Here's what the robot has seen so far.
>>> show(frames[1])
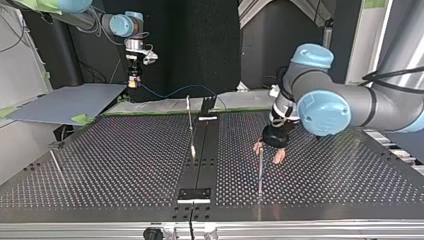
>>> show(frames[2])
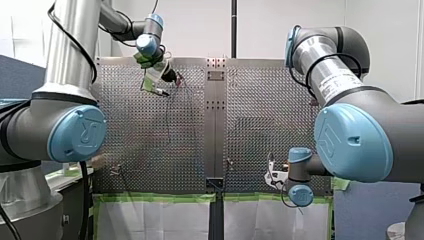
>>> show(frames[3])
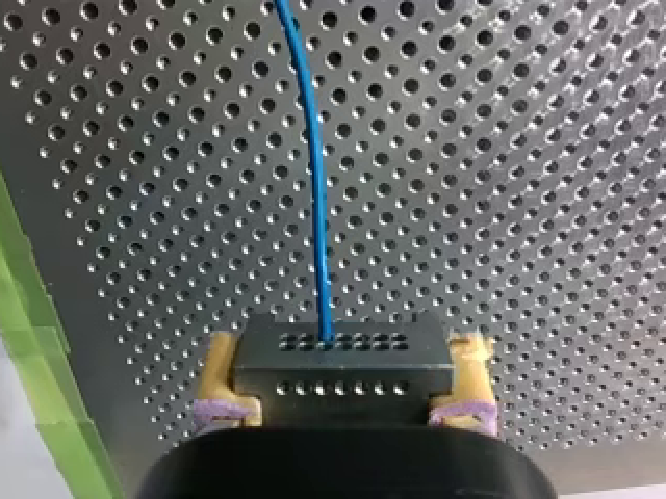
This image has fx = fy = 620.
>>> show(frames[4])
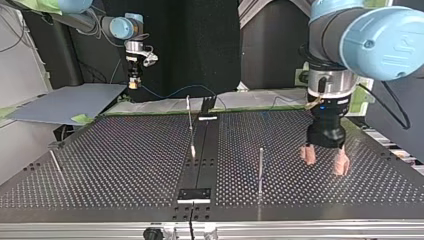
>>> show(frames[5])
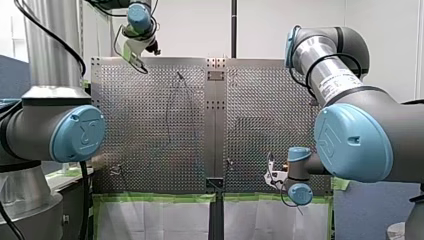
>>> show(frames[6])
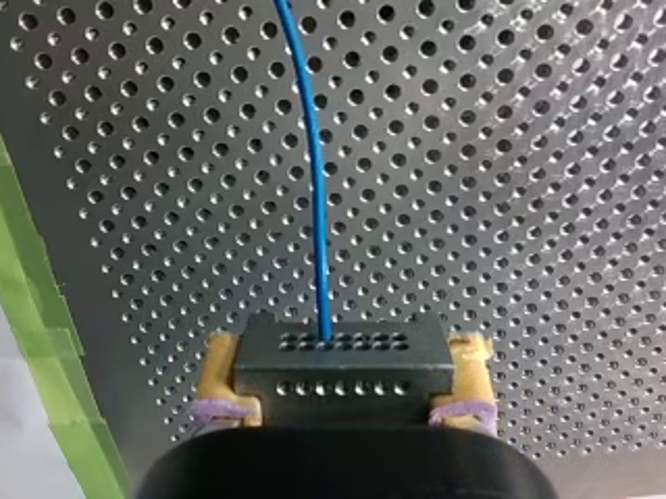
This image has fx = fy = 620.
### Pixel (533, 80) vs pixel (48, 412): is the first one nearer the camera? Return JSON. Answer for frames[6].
{"result": true}

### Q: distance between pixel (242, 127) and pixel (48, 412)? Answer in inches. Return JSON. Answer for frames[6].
{"result_in": 10.9}

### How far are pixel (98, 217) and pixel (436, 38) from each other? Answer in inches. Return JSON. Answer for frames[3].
{"result_in": 8.8}

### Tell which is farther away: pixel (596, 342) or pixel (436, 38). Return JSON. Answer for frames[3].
{"result": "pixel (596, 342)"}

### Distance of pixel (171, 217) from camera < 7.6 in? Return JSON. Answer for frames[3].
{"result": false}

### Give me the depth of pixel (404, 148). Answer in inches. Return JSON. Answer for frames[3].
{"result_in": 14.4}

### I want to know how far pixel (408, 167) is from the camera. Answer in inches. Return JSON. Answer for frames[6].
{"result_in": 14.4}

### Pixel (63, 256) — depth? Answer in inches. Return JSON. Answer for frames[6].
{"result_in": 15.6}

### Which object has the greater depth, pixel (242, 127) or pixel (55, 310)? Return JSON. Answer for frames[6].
{"result": "pixel (55, 310)"}

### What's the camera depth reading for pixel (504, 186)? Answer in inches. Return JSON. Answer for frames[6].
{"result_in": 14.6}

